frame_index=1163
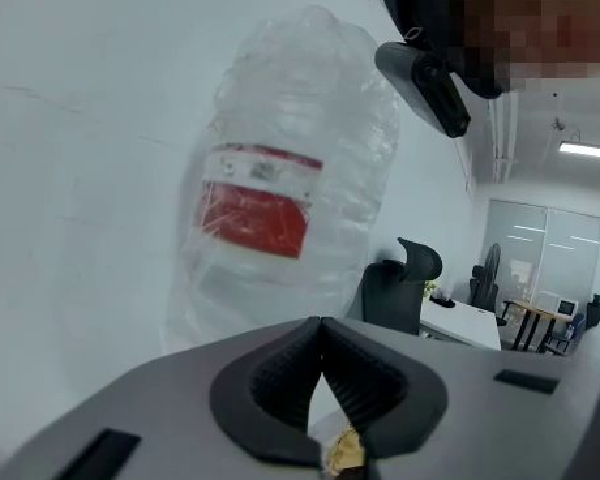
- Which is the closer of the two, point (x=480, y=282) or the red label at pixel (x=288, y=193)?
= red label at pixel (x=288, y=193)
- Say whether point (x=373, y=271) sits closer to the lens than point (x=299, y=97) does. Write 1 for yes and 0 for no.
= 0
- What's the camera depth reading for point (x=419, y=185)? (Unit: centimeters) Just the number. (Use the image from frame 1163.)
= 92.8
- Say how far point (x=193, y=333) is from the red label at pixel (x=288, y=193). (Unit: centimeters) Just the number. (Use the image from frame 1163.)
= 20.1
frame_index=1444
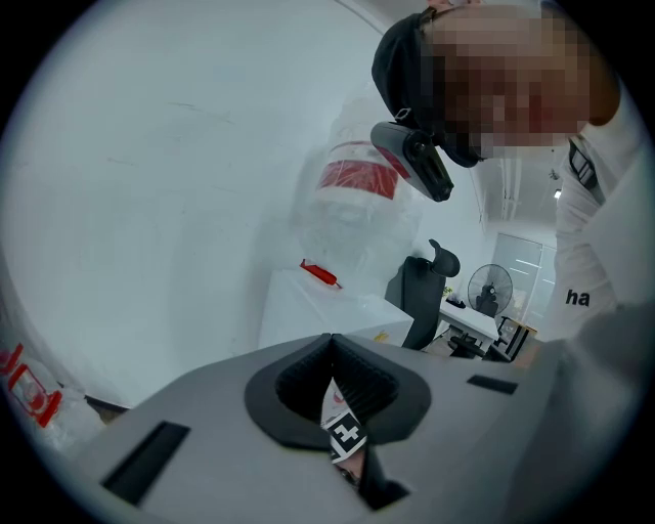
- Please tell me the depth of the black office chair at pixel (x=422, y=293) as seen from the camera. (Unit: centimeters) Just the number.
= 79.6
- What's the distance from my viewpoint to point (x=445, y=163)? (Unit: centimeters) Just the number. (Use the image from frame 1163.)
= 120.9
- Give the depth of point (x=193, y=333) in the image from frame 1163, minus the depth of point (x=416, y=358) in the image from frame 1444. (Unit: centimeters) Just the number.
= 15.1
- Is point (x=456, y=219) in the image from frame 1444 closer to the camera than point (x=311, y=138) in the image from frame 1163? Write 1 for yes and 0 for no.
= 0
